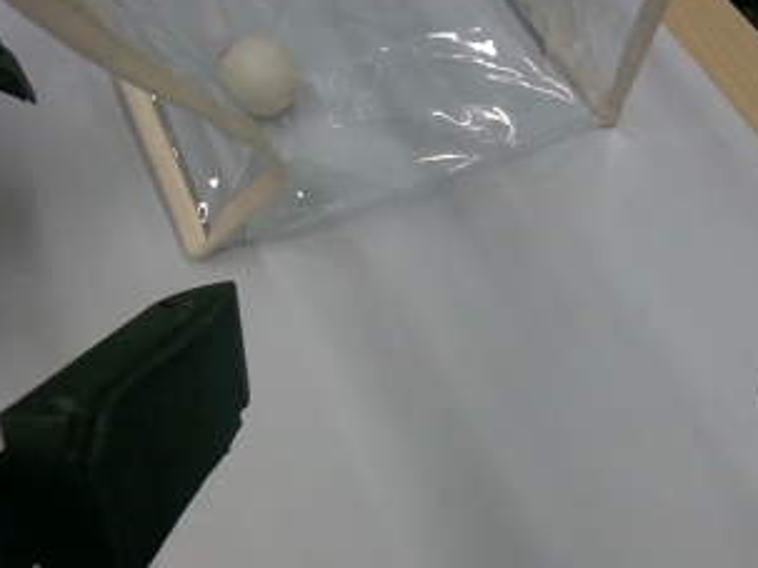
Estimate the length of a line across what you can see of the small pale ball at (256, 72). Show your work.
True size ~ 4.2 cm
Endpoints: (231, 47), (289, 105)
Size in pixels = sqrt((289 - 231)**2 + (105 - 47)**2) = 82 px
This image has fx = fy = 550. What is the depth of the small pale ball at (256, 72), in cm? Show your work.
Distance from the camera = focal length * true size / size in pixels = 550 * 4.2 / 82 = 28.2 cm
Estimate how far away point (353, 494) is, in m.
0.222
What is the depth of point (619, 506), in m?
0.234
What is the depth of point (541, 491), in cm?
23.2
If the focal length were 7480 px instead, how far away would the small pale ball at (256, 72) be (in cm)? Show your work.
Distance from the camera = focal length * true size / size in pixels = 7480 * 4.2 / 82 = 383.1 cm
